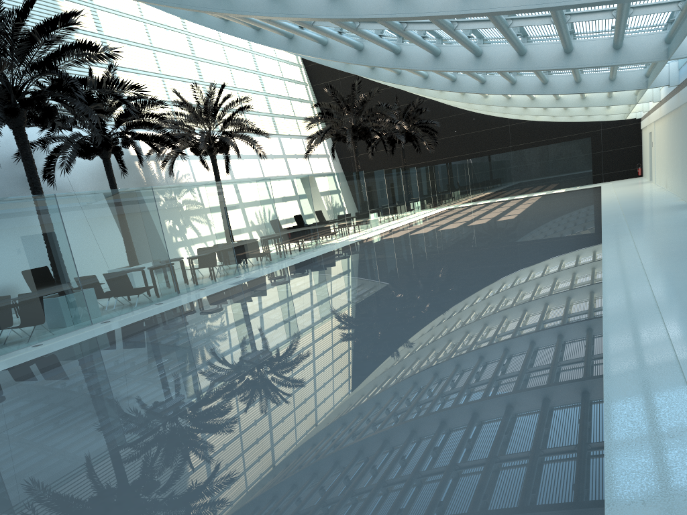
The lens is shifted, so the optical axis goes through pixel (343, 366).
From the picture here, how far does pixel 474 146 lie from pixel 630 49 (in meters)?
26.1

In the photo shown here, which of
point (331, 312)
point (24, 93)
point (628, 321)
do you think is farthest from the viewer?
point (24, 93)

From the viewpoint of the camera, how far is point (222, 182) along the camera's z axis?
1643 centimetres

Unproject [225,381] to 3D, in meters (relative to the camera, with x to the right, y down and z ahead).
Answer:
(-1.30, 0.17, 6.47)

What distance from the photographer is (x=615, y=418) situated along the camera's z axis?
13.1 ft

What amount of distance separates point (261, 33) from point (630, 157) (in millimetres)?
26973

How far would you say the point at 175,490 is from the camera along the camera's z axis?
403cm

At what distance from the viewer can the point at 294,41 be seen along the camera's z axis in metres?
14.7

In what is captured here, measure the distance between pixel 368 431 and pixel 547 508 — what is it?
65.4 inches

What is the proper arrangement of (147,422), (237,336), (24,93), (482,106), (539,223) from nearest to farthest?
(147,422)
(237,336)
(24,93)
(539,223)
(482,106)

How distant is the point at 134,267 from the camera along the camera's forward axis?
13.3 m

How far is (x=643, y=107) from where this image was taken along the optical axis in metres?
27.4

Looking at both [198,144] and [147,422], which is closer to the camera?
[147,422]

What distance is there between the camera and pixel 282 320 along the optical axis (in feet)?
31.0

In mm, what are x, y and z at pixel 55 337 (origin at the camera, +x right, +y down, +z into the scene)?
(-5564, -554, 11294)

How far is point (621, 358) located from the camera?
5104 mm

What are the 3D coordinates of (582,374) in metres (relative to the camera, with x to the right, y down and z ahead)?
(2.00, 0.07, 4.91)

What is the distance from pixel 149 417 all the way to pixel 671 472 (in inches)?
175

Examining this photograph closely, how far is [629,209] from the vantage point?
672 inches

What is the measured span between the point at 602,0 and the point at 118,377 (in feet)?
24.9

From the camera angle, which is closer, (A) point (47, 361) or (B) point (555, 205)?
(A) point (47, 361)

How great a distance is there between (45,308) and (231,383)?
21.8 feet
